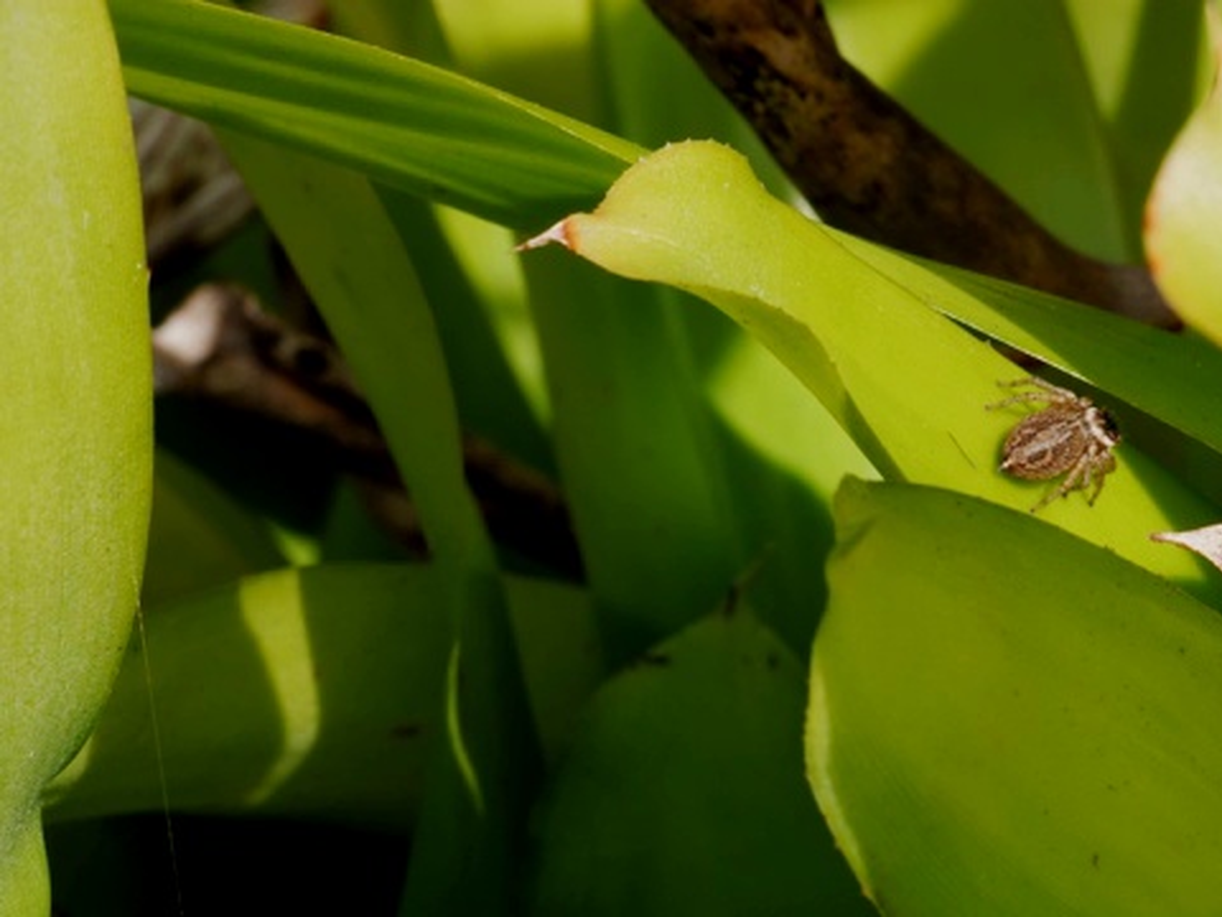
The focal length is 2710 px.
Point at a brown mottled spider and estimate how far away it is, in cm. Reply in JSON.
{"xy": [1060, 441], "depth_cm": 19.7}
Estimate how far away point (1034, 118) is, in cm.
25.3
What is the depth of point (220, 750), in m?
0.220
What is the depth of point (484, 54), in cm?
23.4
